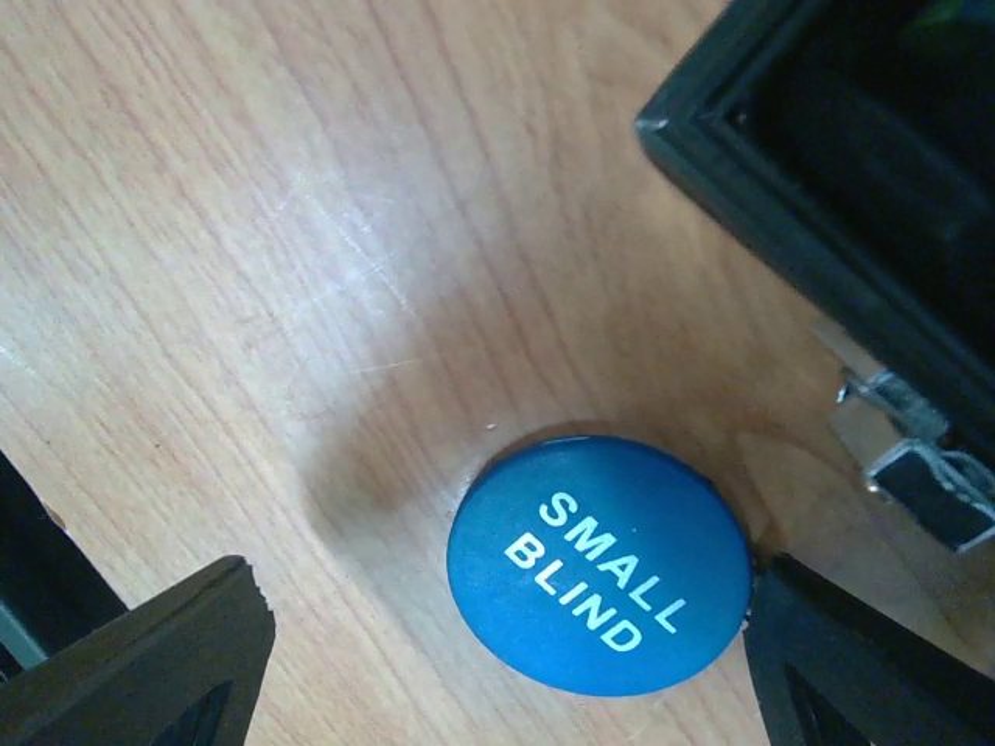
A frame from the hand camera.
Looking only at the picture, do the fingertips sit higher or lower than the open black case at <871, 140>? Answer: Lower.
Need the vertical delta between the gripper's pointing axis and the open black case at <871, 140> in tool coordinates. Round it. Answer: 7 cm up.
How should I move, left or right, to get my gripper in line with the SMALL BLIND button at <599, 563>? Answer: Right.
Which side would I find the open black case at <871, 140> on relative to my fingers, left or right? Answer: Right.
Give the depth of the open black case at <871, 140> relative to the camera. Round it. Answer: 4 cm.
